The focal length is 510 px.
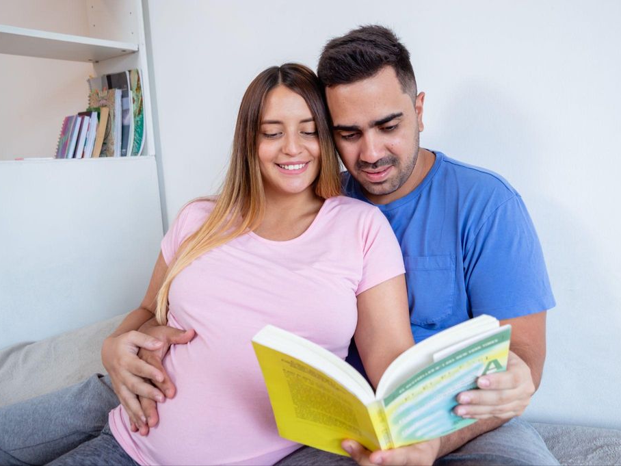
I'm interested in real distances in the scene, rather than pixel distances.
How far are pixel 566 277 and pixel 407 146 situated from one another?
0.55 meters

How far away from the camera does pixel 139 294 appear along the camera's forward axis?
1.99m

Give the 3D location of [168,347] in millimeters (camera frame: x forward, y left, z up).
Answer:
(1039, 288, -232)

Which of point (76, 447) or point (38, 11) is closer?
point (76, 447)

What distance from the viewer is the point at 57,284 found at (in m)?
1.74

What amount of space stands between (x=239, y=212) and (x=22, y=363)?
888 mm

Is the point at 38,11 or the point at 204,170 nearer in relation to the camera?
the point at 204,170

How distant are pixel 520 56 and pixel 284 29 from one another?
75cm

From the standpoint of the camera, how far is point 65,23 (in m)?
2.42

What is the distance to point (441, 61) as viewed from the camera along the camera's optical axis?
1317 mm

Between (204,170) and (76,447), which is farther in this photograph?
(204,170)

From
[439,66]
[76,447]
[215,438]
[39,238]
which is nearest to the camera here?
[215,438]

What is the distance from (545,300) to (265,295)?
55cm

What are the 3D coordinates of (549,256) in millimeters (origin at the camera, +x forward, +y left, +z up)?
(1269, -601, -58)

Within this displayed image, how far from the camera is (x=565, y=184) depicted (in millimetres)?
1212

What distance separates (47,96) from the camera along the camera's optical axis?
2531 mm

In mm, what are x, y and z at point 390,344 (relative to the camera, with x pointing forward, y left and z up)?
(925, -146, -203)

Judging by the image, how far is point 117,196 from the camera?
1873 mm

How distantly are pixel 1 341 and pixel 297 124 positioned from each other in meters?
1.24

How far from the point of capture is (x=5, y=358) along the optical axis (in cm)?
155

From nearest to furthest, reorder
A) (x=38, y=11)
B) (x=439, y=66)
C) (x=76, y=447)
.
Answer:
1. (x=76, y=447)
2. (x=439, y=66)
3. (x=38, y=11)

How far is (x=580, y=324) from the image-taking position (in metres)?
1.25

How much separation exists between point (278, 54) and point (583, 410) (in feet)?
4.44
